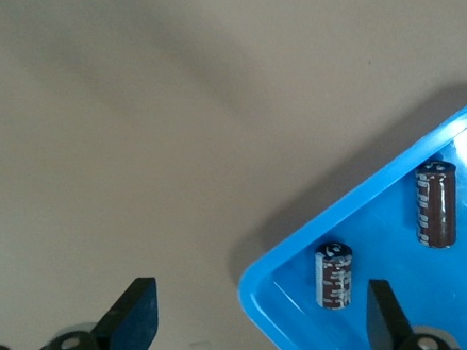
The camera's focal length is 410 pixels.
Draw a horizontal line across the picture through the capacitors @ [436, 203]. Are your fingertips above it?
no
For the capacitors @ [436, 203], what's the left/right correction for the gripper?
12.0 centimetres to the right
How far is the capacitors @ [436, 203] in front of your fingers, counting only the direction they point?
about 14.1 centimetres
